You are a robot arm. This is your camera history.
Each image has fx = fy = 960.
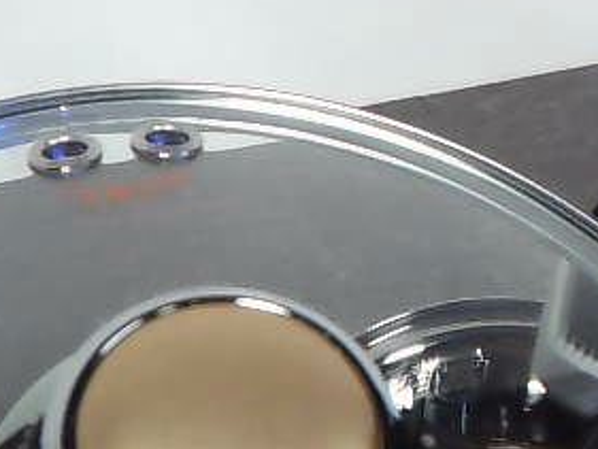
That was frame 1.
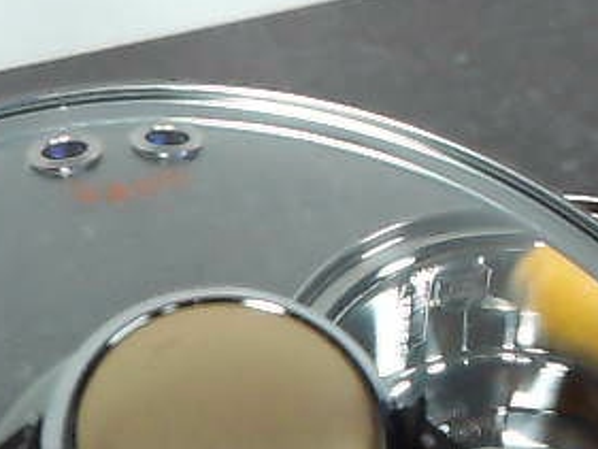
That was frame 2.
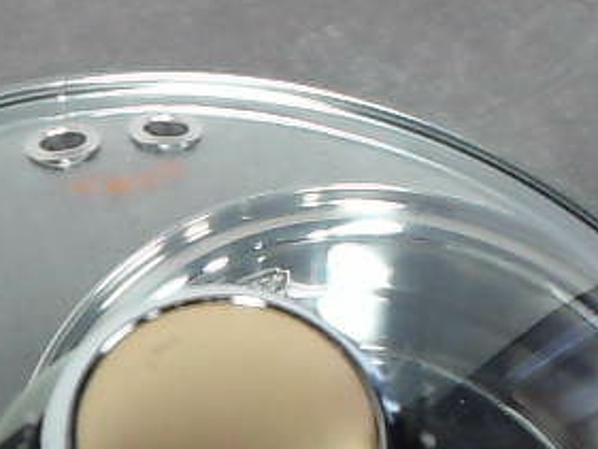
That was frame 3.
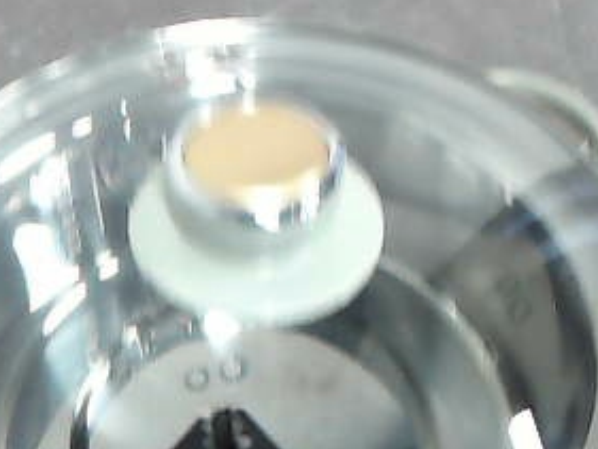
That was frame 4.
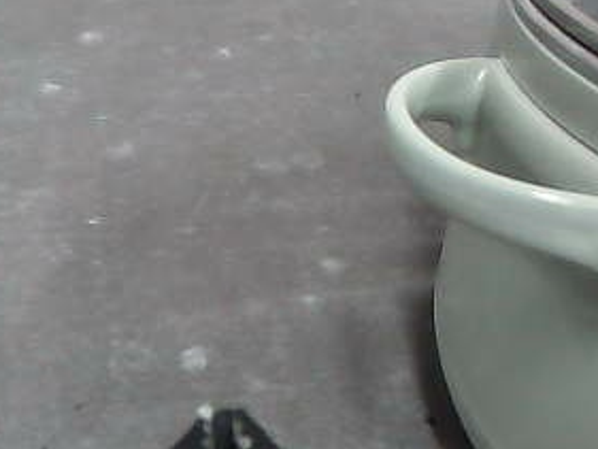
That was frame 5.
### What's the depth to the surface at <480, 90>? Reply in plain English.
The photo places the surface at <480, 90> at a depth of 23.0 cm.

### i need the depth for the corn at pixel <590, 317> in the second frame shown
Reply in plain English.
The estimated depth of the corn at pixel <590, 317> in the second frame shown from the camera is 17.9 cm.

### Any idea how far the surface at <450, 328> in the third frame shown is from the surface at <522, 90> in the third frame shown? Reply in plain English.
The 3D distance between the surface at <450, 328> in the third frame shown and the surface at <522, 90> in the third frame shown comes to 48.9 cm.

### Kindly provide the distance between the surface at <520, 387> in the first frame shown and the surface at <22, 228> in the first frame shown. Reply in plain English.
Measured point to point, the surface at <520, 387> in the first frame shown and the surface at <22, 228> in the first frame shown are 10.3 cm apart.

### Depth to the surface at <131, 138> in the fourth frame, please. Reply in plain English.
The surface at <131, 138> in the fourth frame sits 36.0 cm from the camera.

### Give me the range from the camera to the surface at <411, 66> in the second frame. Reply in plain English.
The camera is separated from the surface at <411, 66> in the second frame by 79.4 cm.

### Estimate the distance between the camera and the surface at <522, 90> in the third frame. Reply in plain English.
Measured from the camera, the surface at <522, 90> in the third frame is 63.9 cm away.

